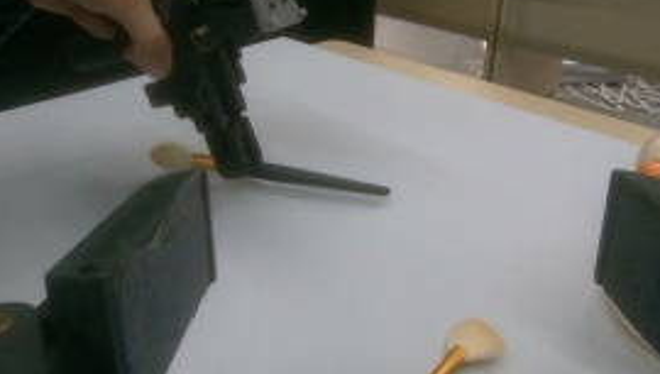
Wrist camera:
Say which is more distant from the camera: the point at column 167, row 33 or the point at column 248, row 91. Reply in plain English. That's the point at column 248, row 91.
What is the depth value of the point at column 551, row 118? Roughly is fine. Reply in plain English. About 0.53 metres.
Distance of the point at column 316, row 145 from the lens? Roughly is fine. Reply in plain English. It's about 0.46 metres away.
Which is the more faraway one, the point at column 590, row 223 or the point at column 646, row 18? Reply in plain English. It would be the point at column 646, row 18.
